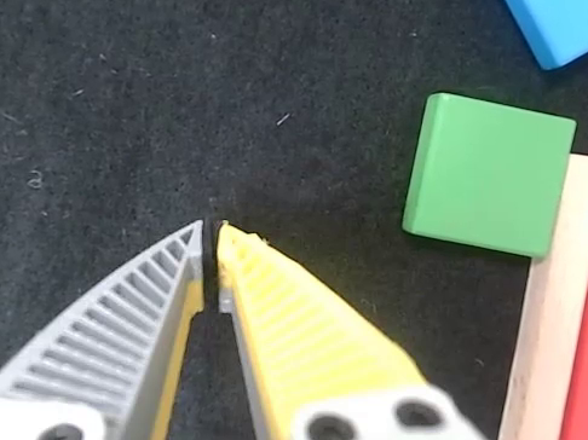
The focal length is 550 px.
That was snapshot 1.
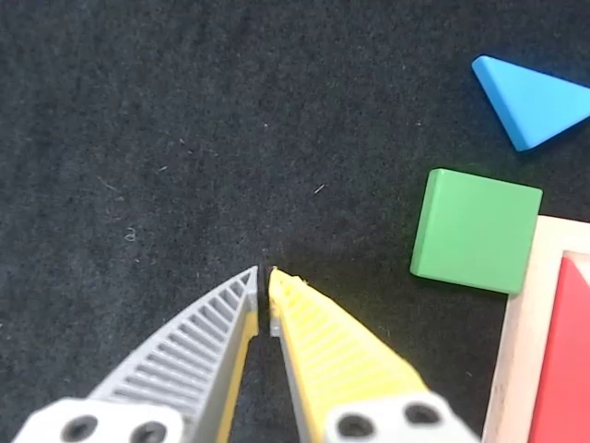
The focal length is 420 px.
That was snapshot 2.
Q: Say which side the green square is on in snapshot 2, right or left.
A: right
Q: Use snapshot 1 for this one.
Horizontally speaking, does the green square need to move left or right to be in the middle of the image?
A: left
